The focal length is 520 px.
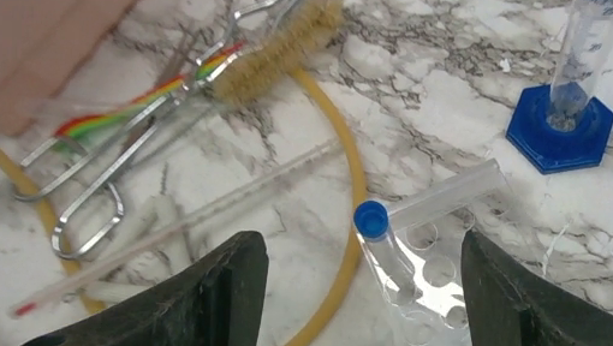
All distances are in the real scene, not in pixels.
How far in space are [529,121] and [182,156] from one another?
0.205m

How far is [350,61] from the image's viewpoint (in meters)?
0.324

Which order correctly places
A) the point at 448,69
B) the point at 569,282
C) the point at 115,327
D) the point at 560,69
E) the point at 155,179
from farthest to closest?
1. the point at 155,179
2. the point at 448,69
3. the point at 569,282
4. the point at 560,69
5. the point at 115,327

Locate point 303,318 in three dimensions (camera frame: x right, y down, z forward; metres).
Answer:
(-0.001, 0.076, 0.272)

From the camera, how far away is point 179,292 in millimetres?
101

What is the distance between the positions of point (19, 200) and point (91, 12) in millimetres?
128

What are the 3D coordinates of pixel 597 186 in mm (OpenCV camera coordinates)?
(151, 7, 251)

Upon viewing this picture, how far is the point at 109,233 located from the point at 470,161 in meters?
0.214

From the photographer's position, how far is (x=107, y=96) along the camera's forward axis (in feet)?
1.205

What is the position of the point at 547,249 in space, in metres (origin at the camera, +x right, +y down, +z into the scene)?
(0.121, 0.039, 0.248)

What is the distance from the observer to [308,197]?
0.297 metres

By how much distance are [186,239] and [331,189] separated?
8.7 centimetres

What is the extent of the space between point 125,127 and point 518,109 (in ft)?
0.780

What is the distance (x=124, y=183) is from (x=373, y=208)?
0.197 m

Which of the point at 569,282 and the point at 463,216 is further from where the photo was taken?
the point at 463,216

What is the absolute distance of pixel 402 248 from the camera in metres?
0.270

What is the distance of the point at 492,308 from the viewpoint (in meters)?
0.100

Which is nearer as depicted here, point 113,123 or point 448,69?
point 448,69

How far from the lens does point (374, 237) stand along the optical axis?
19.4 centimetres

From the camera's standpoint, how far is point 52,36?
0.348m

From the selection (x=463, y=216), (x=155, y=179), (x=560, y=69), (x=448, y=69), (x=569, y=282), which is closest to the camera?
(x=560, y=69)

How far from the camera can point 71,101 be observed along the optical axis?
36.3cm

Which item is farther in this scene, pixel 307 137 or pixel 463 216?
pixel 307 137
